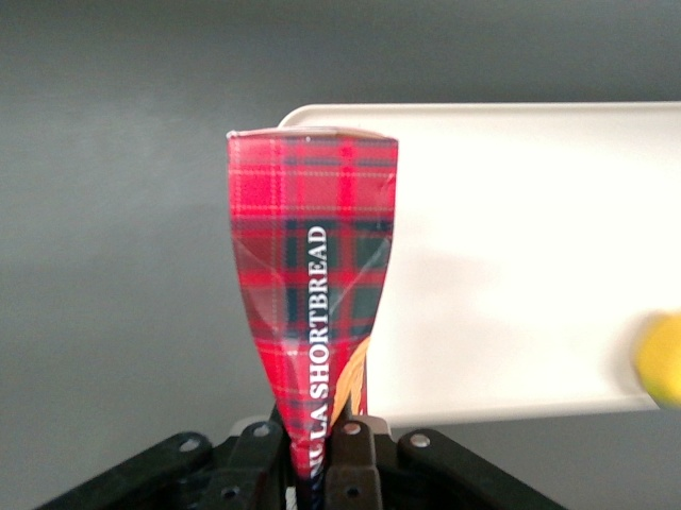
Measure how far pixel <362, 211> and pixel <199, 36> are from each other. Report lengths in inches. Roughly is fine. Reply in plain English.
The 3D distance between pixel <362, 211> and pixel <199, 36> comes to 12 inches.
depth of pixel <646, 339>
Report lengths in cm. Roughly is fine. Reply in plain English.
The distance from the camera to pixel <646, 339> is 38 centimeters.
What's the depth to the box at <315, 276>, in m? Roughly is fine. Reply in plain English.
The box at <315, 276> has a depth from the camera of 0.10 meters.
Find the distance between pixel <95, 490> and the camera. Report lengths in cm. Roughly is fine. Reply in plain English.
Pixel <95, 490> appears at a camera distance of 9 centimeters.
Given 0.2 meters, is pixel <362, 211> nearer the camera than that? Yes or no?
yes
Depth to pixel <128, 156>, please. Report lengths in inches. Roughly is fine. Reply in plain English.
From the viewpoint of this photo, pixel <128, 156> is 13 inches away.
